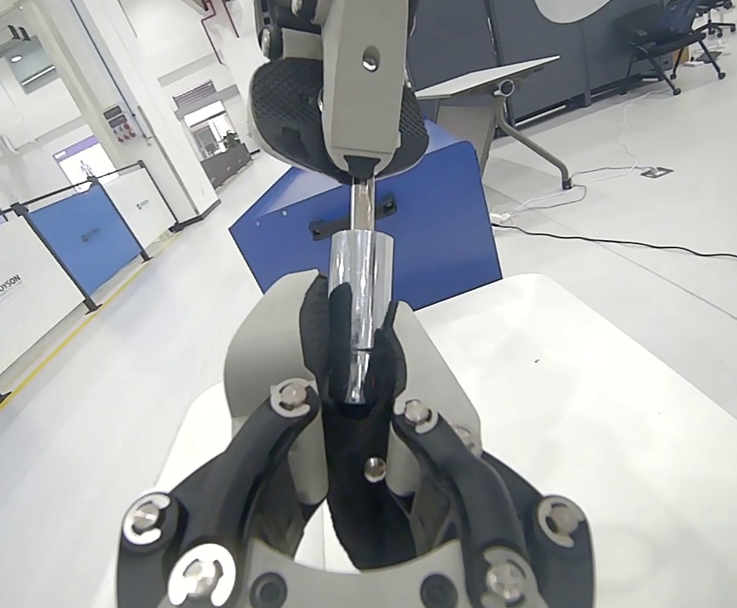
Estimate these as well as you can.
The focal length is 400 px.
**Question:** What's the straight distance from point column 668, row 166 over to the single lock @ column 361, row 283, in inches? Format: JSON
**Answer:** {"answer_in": 111.2}

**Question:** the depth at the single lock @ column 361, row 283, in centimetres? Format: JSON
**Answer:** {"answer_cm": 11.6}

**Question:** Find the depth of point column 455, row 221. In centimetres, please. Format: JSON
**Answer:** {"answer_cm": 63.7}

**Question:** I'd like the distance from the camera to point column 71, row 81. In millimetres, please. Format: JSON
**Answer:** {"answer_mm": 4535}

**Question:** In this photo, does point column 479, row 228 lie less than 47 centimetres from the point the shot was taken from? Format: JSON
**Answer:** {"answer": false}

